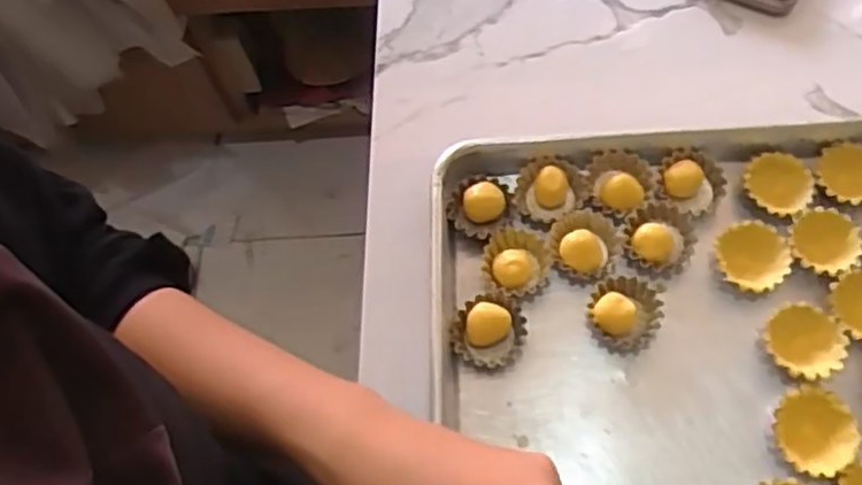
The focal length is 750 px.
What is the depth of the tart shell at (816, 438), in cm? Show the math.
Endpoints: (816, 387), (816, 479)
Physical size ≈ 5.2 cm
Size in the image = 479 - 387 = 92 px
Distance from the camera = focal length * physical size / size in the image = 750 * 5.2 / 92 = 42.4 cm
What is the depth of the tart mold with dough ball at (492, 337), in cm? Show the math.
Endpoints: (488, 291), (488, 372)
Physical size ≈ 4.9 cm
Size in the image = 372 - 291 = 81 px
Distance from the camera = focal length * physical size / size in the image = 750 * 4.9 / 81 = 45.4 cm
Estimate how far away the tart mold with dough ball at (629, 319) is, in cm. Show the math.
Endpoints: (624, 277), (624, 352)
Physical size ≈ 4.6 cm
Size in the image = 352 - 277 = 75 px
Distance from the camera = focal length * physical size / size in the image = 750 * 4.6 / 75 = 46.0 cm
